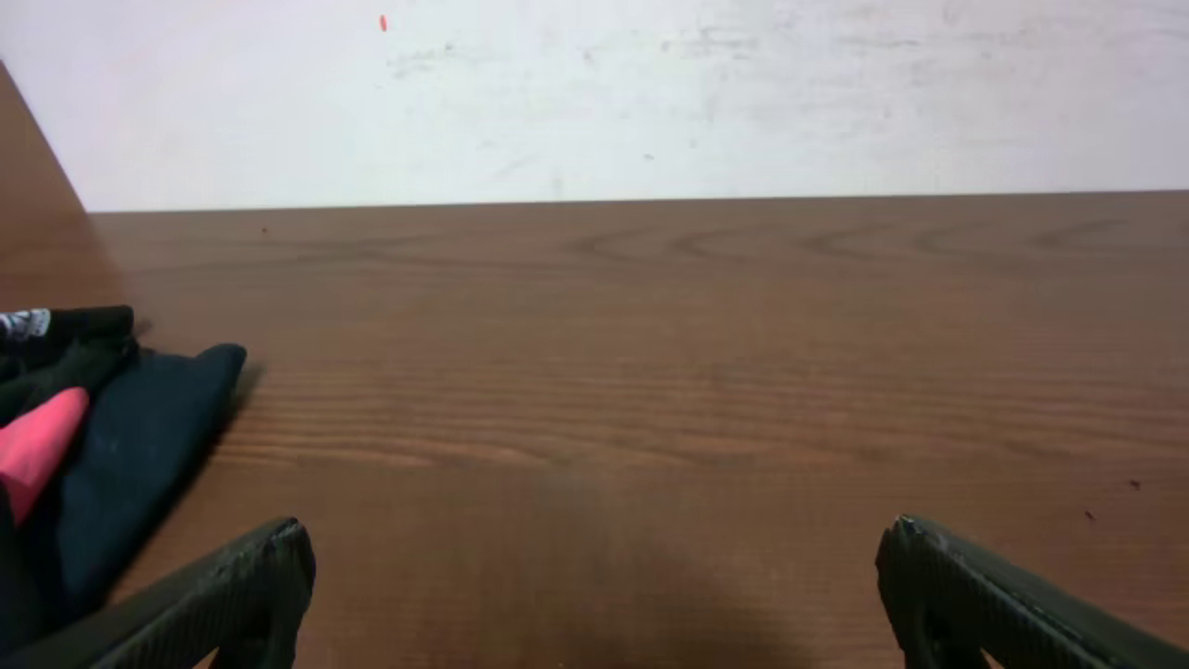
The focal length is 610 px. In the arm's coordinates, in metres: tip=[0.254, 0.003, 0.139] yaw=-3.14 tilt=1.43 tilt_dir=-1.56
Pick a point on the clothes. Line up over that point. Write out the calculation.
Clothes: pixel (112, 456)
Spot straight below the gripper: below the picture
Error right in the picture: about -0.243 m
Error up in the picture: about 0.148 m
Picture right, in the arm's axes = (cos(yaw), sin(yaw)) = (cos(-3.14), sin(-3.14)) = (-1.000, -0.002)
Picture up, in the arm's axes = (-sin(yaw), cos(yaw)) = (0.002, -1.000)
Move = error right * picture right + error up * picture up = -0.243 * (-1.000, -0.002) + 0.148 * (0.002, -1.000) = (0.243, -0.148) m
Target = tip + move = (0.254, 0.003) + (0.243, -0.148) = (0.497, -0.145) m
Distance to move = sqrt(0.243^2 + (-0.148)^2) = 0.285 m
Already lined up (within 0.02 m)? 0.285 >= 0.02, so no
